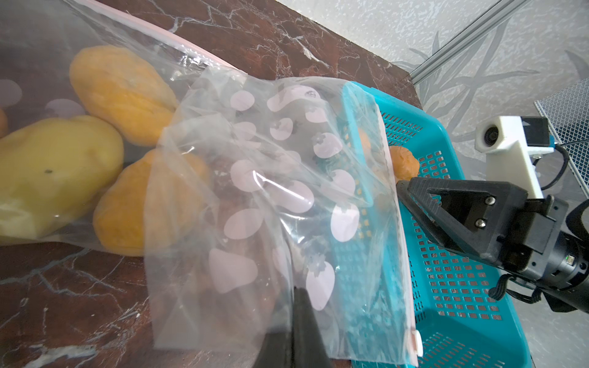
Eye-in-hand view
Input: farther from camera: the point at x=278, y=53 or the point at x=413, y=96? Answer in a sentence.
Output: Depth comparison of the point at x=278, y=53 and the point at x=413, y=96: the farther is the point at x=413, y=96.
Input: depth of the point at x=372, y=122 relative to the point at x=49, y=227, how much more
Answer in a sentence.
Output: Along the optical axis, the point at x=372, y=122 is offset behind the point at x=49, y=227 by 11.4 cm.
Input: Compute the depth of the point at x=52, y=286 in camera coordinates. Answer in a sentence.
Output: Along the camera's viewing axis, the point at x=52, y=286 is 14.8 cm out.
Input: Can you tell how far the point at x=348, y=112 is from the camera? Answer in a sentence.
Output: The point at x=348, y=112 lies at roughly 22.2 cm from the camera.
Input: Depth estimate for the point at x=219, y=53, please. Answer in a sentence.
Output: The estimated depth of the point at x=219, y=53 from the camera is 29.2 cm.
